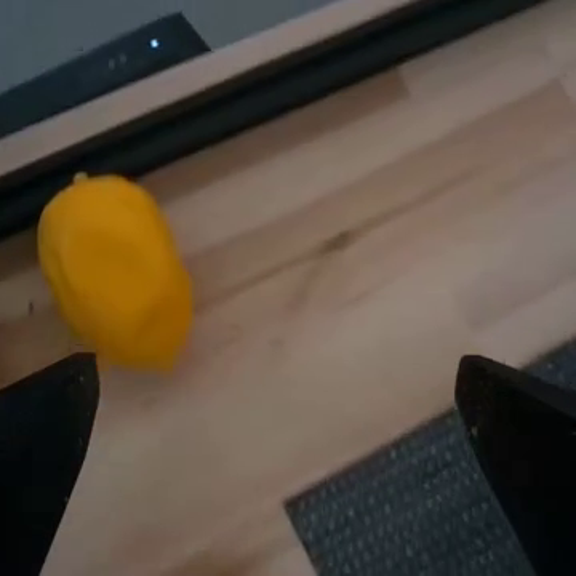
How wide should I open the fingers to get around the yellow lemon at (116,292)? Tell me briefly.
4.8 centimeters wide.
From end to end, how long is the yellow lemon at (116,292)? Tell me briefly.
Maybe 7.9 centimeters.
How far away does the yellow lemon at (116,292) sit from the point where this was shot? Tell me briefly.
Looks like 18.5 centimeters.
